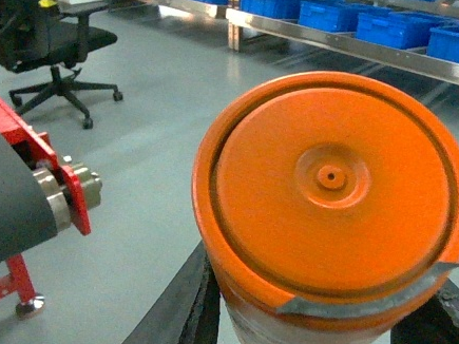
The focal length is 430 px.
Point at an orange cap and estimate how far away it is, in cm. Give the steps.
Position in the image: (335, 187)
Endpoints: (326, 72), (340, 304)
Apparent size = sqrt((340 - 326)^2 + (304 - 72)^2) = 232 px
Actual size ≈ 3.7 cm
Distance from the camera = focal length * actual size / apparent size = 430 * 3.7 / 232 = 6.9 cm
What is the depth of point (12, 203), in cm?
49.5
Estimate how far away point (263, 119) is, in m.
0.069
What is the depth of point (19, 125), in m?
0.632
